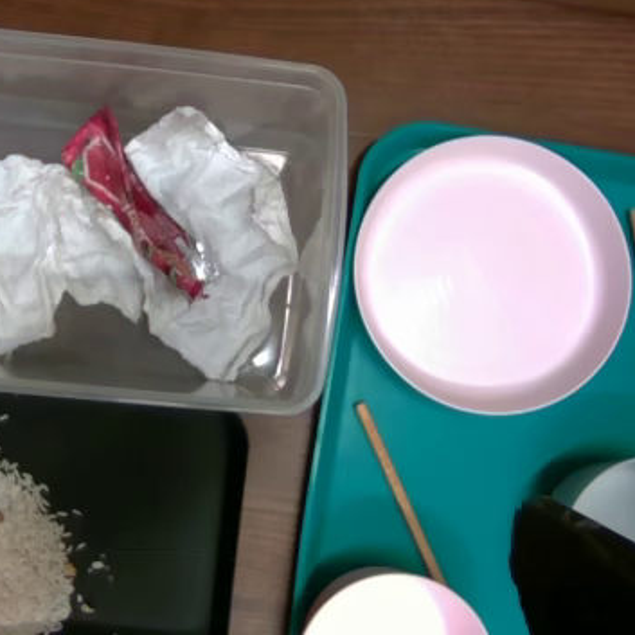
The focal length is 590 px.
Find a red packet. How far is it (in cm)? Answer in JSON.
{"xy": [137, 202], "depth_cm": 36.3}
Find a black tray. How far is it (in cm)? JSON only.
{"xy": [162, 509], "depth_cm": 39.0}
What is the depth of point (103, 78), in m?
0.332
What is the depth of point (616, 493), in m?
0.386
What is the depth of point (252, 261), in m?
0.386
